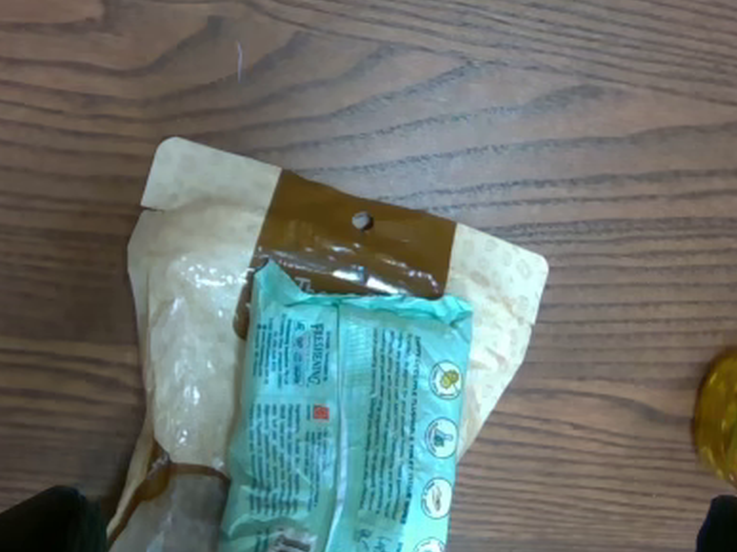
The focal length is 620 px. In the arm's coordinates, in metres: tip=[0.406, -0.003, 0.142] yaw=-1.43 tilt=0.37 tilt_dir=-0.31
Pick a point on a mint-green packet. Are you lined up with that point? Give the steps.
Mint-green packet: at (355, 368)
Going straight down, the gripper lands at: (332, 371)
Error right in the picture ~ 0.007 m
Error up in the picture ~ 0.001 m
Picture right, in the arm's axes = (cos(yaw), sin(yaw)) = (cos(-1.43), sin(-1.43)) = (0.140, -0.990)
Picture up, in the arm's axes = (-sin(yaw), cos(yaw)) = (0.990, 0.140)
Move = error right * picture right + error up * picture up = 0.007 * (0.140, -0.990) + 0.001 * (0.990, 0.140) = (0.002, -0.007) m
Goal = tip + move = (0.406, -0.003) + (0.002, -0.007) = (0.408, -0.010) m
Distance to move = sqrt(0.002**2 + (-0.007)**2) = 0.007 m
Lined up (within 0.02 m)? 0.007 < 0.02, so yes
